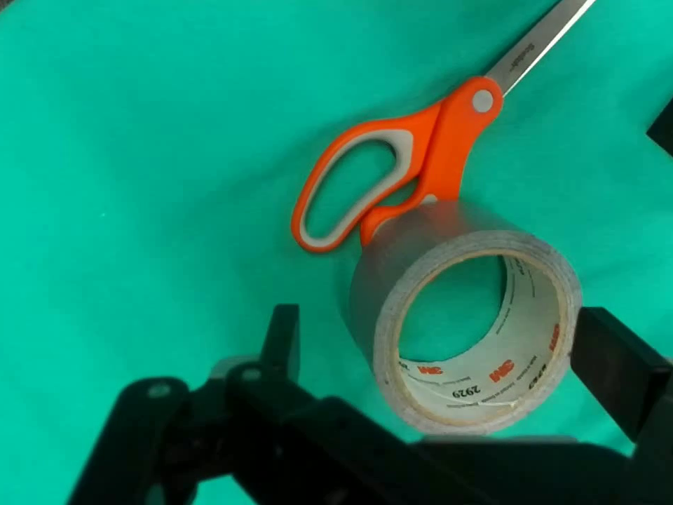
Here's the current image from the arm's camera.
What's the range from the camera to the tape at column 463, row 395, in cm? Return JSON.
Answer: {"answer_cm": 24.3}
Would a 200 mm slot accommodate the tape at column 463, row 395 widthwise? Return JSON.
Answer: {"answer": true}
